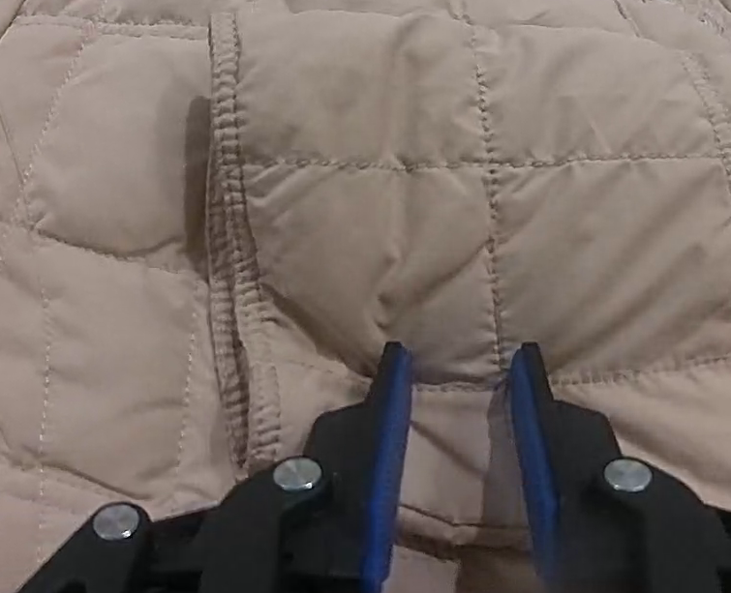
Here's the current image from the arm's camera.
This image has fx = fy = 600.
So how far away from us is the spot at pixel <342, 396> in this picture?
(a) 108 mm
(b) 210 mm
(c) 56 mm
a
What's the length of the vector from the spot at pixel <461, 312> to the spot at pixel <593, 32>?
(a) 90 mm
(b) 46 mm
(c) 24 mm
a
Which is further into the scene, the spot at pixel <653, 540> or the spot at pixel <423, 77>?
(a) the spot at pixel <653, 540>
(b) the spot at pixel <423, 77>
b
How far is the spot at pixel <657, 537> from the spot at pixel <68, 174>?
(a) 199 mm
(b) 126 mm
b
How far is the spot at pixel <423, 77> located from the spot at pixel <342, 396>?
(a) 71 mm
(b) 119 mm
(c) 43 mm
(d) 200 mm
a
